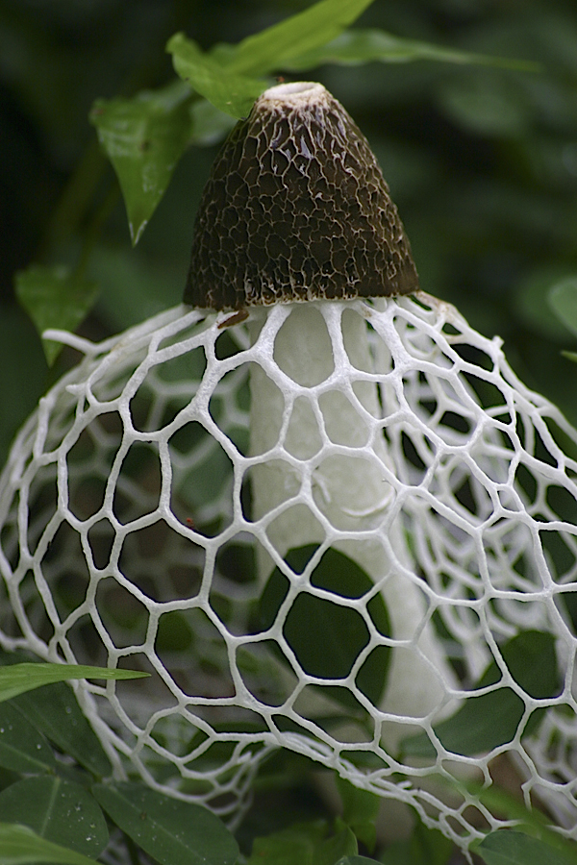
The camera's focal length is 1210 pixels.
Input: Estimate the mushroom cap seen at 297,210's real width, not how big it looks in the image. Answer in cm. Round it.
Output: 3 centimetres.
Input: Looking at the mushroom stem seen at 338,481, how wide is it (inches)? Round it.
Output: 1 inch.
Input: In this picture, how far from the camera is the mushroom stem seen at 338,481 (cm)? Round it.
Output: 21 centimetres.
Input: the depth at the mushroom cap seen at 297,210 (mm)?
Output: 188 millimetres.
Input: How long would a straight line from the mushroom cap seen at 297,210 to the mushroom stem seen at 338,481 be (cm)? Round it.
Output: 5 centimetres.
